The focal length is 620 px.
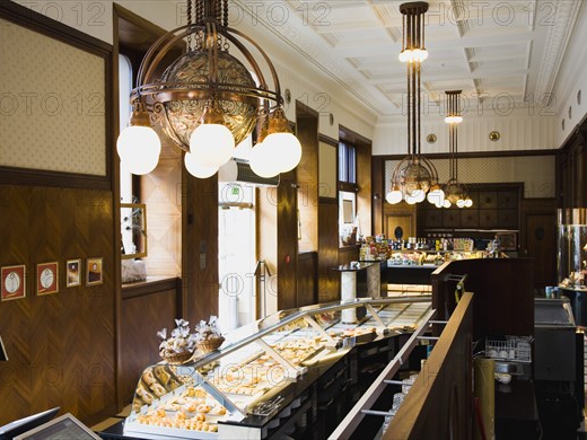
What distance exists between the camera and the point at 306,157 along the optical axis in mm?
11683

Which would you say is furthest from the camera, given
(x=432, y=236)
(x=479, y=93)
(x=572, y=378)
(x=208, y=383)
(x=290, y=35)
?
(x=432, y=236)

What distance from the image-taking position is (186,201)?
6.85m

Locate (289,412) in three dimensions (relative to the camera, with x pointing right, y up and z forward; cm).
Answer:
(-2, -103, 329)

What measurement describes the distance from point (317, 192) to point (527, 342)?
6809 millimetres

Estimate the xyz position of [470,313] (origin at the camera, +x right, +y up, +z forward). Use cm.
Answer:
(103, -54, 362)

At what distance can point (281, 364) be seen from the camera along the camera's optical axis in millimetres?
3744

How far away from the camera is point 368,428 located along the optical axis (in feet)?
12.4

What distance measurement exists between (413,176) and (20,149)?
16.2 ft

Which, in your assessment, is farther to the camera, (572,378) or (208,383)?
(572,378)

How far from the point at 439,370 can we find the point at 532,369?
12.7 ft

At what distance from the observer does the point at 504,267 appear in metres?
5.58

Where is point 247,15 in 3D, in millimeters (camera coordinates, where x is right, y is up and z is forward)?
(-595, 2667, 8017)

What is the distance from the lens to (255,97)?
2336mm

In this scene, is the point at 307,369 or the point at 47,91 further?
the point at 47,91

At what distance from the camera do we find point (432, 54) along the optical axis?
34.3 ft

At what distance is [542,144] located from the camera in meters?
15.7

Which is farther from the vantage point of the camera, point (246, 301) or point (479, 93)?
point (479, 93)

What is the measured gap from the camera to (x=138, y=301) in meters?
6.14

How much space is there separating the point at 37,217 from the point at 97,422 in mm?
1911

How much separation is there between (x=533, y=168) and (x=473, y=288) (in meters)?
11.4

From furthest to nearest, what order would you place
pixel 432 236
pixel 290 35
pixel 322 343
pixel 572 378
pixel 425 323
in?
1. pixel 432 236
2. pixel 290 35
3. pixel 572 378
4. pixel 322 343
5. pixel 425 323

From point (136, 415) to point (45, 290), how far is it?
186 cm
